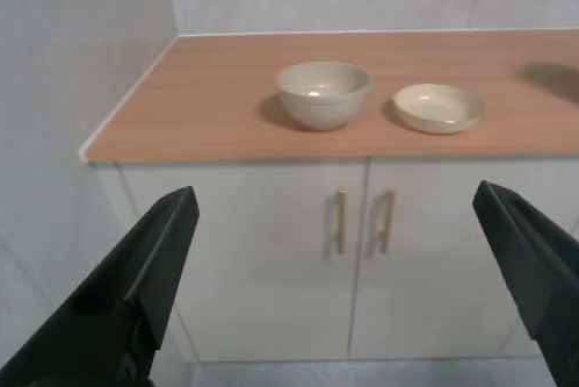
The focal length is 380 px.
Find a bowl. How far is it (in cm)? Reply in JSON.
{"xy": [325, 86], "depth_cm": 63.8}
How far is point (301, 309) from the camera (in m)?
0.850
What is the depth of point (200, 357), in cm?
98.0
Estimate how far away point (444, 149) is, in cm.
54.9
